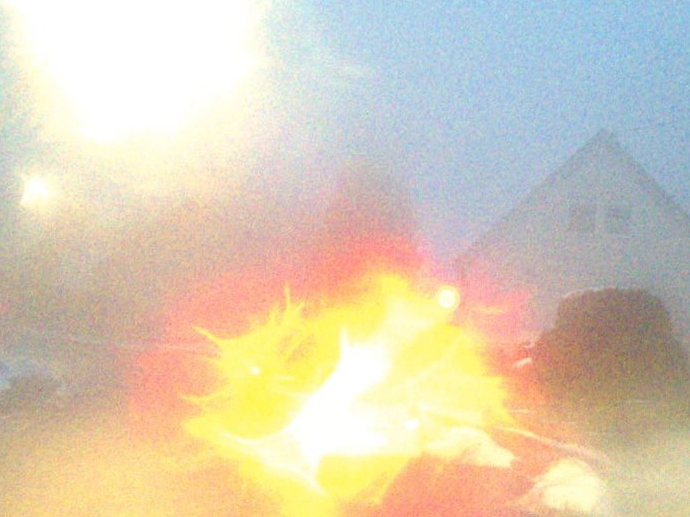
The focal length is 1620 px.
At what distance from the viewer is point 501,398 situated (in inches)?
1353

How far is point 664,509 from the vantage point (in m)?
12.6

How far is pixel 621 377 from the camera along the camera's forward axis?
77.0 feet

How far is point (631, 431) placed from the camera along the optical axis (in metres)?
22.5

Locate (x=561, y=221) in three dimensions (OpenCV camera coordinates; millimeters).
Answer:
(7548, -1244, 56096)

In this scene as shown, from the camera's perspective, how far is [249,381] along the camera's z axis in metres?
36.8

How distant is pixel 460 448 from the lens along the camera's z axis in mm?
24698

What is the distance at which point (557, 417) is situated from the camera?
2828cm

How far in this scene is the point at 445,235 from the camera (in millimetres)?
39723

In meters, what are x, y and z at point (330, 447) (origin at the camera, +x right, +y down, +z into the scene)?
(-0.18, 2.22, 19.93)

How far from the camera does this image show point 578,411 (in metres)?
26.6

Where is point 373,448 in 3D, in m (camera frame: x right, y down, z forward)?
(0.35, 2.22, 19.86)
